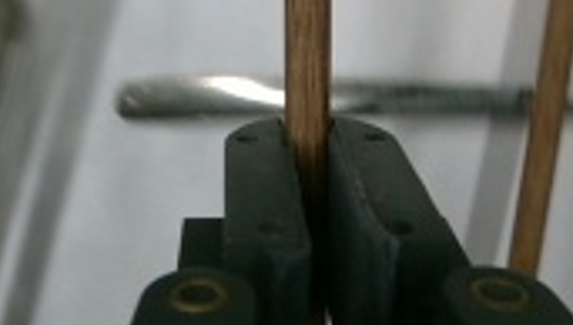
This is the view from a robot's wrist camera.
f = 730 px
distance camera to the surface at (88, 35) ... 17.4cm.
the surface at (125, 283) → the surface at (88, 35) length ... 6.1cm.
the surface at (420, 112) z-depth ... 16.5cm.
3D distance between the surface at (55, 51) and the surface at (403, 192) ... 11.8cm.
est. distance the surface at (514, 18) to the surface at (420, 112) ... 3.0cm.
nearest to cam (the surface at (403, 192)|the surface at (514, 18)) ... The surface at (403, 192).
